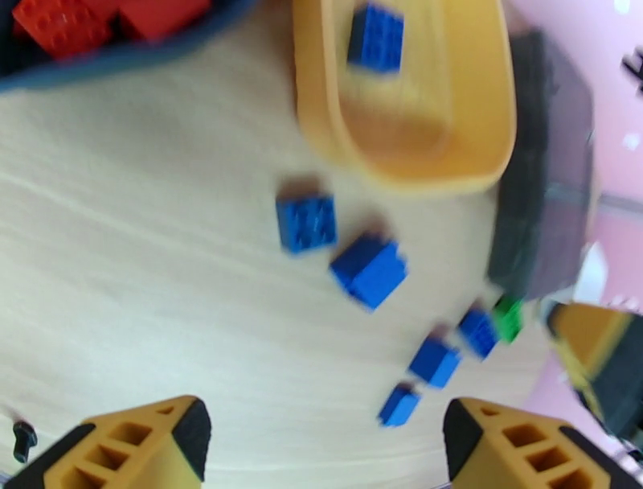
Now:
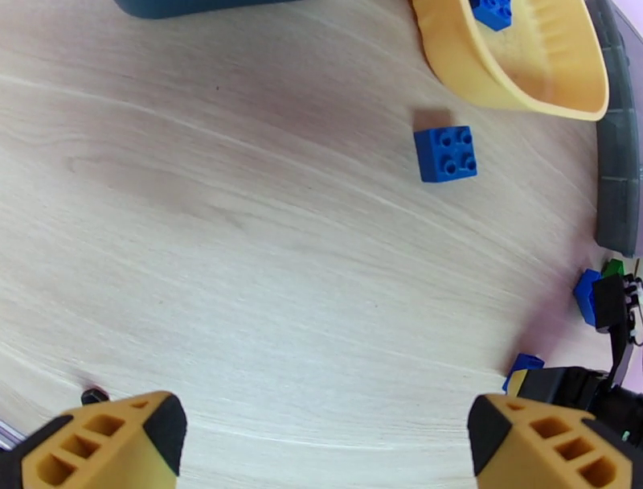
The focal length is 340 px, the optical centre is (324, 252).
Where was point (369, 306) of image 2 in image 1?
[232, 358]
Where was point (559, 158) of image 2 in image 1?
[448, 206]
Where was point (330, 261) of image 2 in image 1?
[194, 323]
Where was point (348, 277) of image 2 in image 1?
[211, 335]
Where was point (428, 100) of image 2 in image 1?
[296, 164]
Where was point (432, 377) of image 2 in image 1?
[301, 413]
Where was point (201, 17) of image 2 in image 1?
[78, 84]
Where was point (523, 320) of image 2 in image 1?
[397, 360]
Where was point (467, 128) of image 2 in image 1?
[331, 197]
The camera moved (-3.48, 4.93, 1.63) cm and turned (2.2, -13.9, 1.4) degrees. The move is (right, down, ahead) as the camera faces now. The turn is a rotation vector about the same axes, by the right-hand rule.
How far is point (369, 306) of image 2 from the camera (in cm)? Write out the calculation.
Match in image 1: (232, 358)
Lens distortion: too large to triangulate
Depth by eye ≈ 20.7 cm
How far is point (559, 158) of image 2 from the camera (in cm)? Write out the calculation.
Match in image 1: (448, 206)
Lens distortion: too large to triangulate
Depth by eye ≈ 23.3 cm
